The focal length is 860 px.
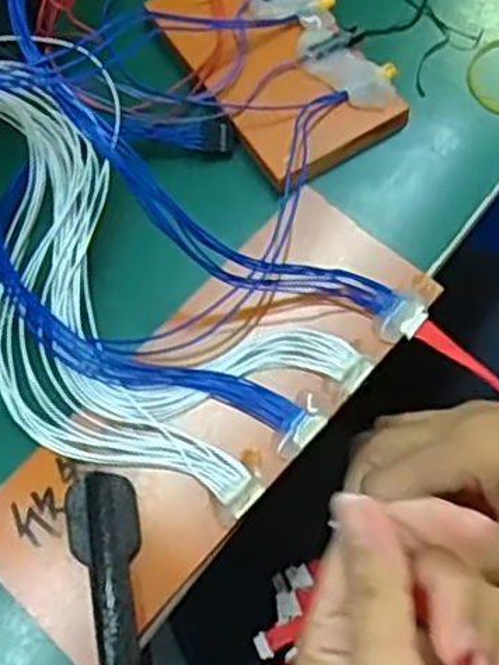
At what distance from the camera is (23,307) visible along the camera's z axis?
0.340 metres

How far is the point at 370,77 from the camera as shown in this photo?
380 mm

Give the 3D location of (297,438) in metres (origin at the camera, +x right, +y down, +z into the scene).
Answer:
(0.018, 0.039, 0.326)

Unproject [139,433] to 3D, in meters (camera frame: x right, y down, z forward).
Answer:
(-0.042, 0.038, 0.325)

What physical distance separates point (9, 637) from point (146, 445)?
8.2cm

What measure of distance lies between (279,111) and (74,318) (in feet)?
0.427

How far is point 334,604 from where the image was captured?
0.971ft

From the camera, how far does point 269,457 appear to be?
1.068 feet

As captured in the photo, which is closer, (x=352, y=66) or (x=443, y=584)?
(x=443, y=584)

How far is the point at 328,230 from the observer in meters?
0.366

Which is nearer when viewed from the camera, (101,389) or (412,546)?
(412,546)

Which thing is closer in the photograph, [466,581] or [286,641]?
[466,581]

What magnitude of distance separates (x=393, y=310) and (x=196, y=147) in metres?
0.115

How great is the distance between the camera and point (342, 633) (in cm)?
29.1

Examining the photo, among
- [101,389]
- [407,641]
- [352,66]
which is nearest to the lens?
[407,641]

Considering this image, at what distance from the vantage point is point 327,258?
1.205 feet

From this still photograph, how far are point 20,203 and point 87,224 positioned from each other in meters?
0.033

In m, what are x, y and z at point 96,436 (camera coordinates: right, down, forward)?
(-0.058, 0.039, 0.326)

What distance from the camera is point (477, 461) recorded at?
0.350 meters

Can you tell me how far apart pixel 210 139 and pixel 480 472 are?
180 millimetres

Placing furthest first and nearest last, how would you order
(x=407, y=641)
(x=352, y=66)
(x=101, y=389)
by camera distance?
(x=352, y=66), (x=101, y=389), (x=407, y=641)

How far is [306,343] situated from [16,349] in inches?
4.52

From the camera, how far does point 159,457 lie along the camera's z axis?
1.055ft
